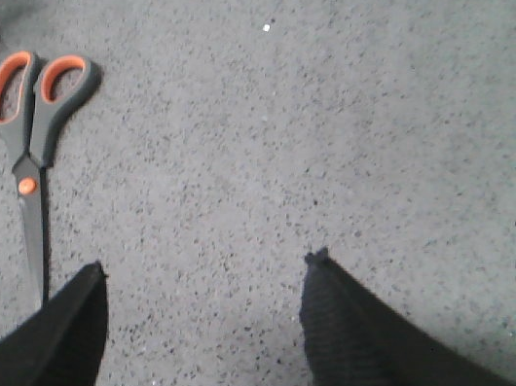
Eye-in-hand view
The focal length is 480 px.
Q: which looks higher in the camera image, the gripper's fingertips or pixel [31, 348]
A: the gripper's fingertips
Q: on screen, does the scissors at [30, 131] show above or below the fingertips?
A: above
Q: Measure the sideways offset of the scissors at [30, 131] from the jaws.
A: left by 4.5 inches
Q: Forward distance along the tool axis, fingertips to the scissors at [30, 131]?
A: 8.0 inches
